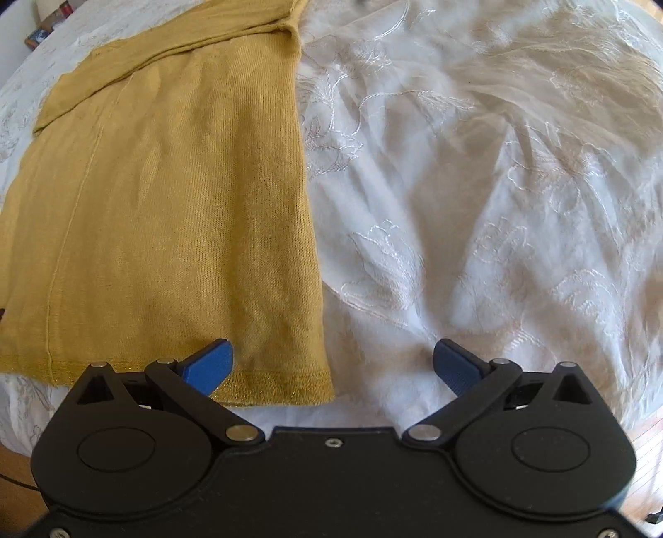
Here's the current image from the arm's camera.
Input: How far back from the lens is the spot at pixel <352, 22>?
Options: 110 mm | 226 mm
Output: 226 mm
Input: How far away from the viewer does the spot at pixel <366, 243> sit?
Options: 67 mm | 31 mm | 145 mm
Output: 145 mm
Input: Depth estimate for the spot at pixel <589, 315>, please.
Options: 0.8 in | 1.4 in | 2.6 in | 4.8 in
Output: 4.8 in
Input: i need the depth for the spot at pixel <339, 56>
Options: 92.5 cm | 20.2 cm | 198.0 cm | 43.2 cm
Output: 20.2 cm
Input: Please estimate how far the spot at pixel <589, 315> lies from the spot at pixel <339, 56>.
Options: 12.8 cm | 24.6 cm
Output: 24.6 cm
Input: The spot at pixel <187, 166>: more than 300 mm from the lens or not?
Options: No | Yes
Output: No
